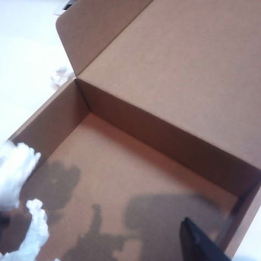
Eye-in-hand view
the small white crumpled scrap located at (62, 76) left/right from fingers	left by 0.07 m
remaining fingertip advance to the small white crumpled scrap located at (62, 76)	0.26 m
